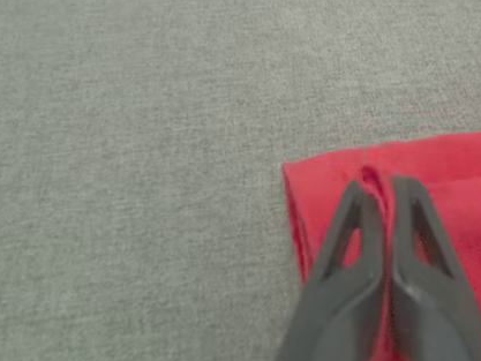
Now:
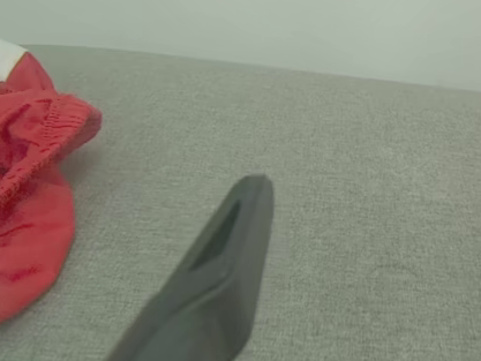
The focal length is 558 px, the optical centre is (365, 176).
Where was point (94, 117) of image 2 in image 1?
out of view
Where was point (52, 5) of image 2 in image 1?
out of view
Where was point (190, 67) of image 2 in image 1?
out of view
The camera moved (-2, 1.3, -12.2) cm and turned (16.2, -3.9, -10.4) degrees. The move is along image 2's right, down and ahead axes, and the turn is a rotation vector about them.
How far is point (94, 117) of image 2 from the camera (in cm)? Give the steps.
In image 1: out of view, so can't triangulate
Estimated depth ≈ 27.7 cm
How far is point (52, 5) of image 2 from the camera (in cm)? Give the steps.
In image 1: out of view, so can't triangulate
Estimated depth ≈ 60.4 cm
